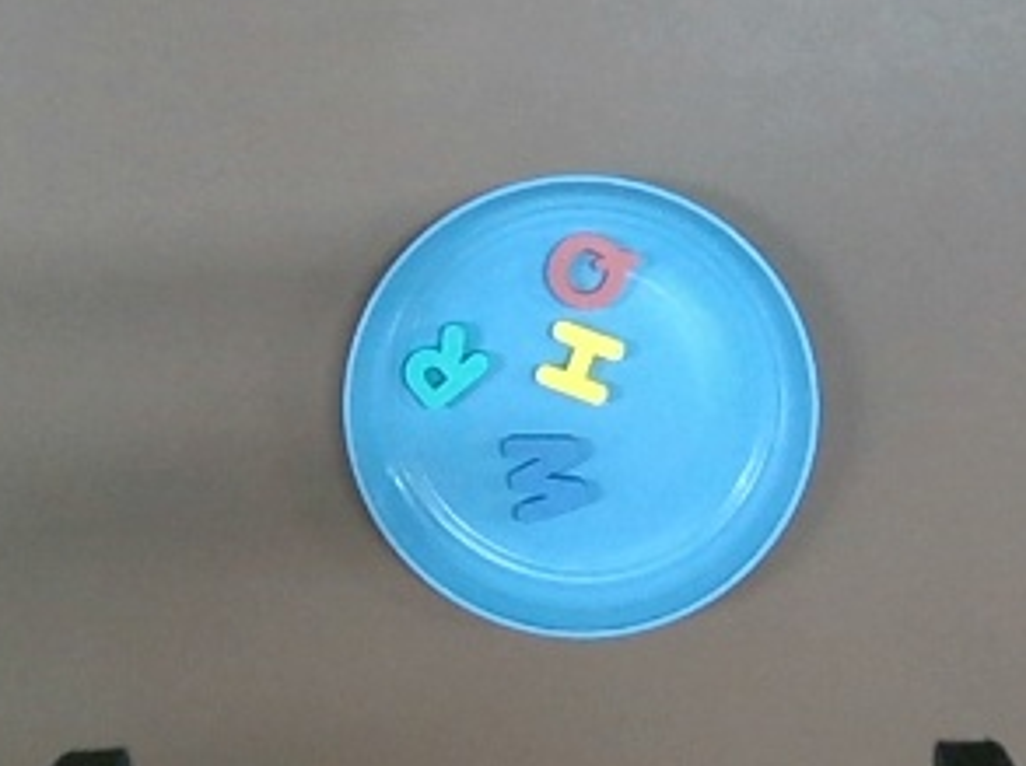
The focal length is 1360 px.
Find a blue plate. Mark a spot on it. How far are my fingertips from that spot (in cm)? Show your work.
Where the fingertips would meet: pixel (538, 764), depth: about 16.4 cm
Blue plate: pixel (586, 403), depth: about 58.2 cm
Forward = object depth - fingertip depth = 58.2 - 16.4 = 41.8 cm
Right of the fingertips: about -0.7 cm
Down from the fingertips: about -0.3 cm
Distance = sqrt(forward^2 + right^2 + down^2) = sqrt(41.8^2 + (-0.7)^2 + (-0.3)^2) = 41.8 cm
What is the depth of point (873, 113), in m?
0.57
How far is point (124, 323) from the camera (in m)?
0.58
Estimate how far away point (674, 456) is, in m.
0.58
